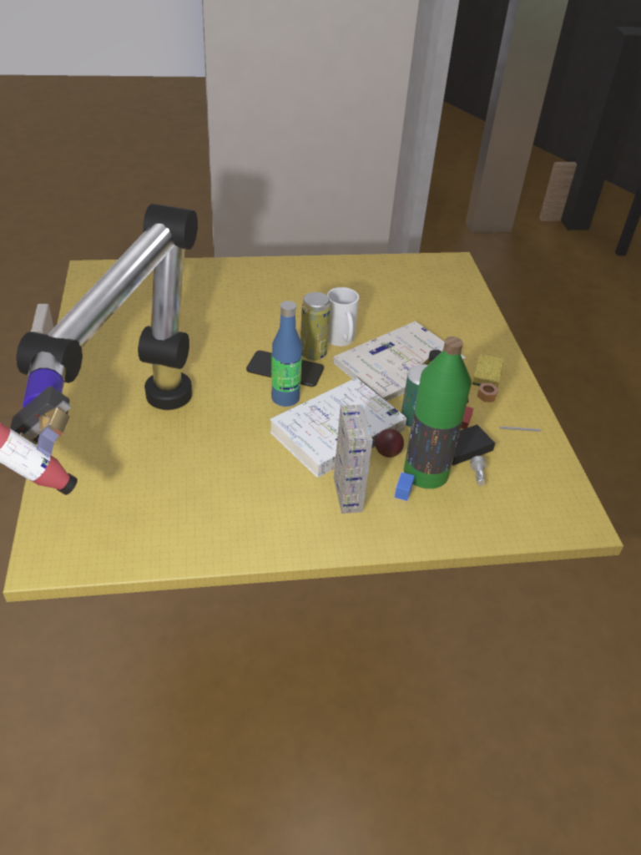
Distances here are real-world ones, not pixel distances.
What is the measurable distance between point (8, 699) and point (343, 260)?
4.721 ft

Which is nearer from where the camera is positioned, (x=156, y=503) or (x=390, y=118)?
(x=156, y=503)

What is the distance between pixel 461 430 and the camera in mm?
1537

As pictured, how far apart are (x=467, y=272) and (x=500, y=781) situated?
129.2 cm

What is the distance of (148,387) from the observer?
61.54 inches

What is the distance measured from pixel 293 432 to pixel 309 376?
0.21m

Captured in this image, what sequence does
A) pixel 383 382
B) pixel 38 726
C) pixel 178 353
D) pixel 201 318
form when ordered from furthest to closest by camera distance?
pixel 38 726 > pixel 201 318 > pixel 383 382 > pixel 178 353

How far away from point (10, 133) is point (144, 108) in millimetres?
857

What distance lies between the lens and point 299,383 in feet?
5.17

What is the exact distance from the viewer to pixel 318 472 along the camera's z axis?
1442 mm

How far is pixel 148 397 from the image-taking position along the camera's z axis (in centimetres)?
156.0

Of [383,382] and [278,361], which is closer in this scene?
[278,361]

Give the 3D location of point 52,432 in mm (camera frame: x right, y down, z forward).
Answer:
(-382, 7, 1090)

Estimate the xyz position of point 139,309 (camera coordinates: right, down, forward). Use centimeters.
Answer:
(-43.0, -28.1, 182.4)

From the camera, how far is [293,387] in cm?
156.7

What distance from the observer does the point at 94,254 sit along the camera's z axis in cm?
359.9

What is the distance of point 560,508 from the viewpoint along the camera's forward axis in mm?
1429
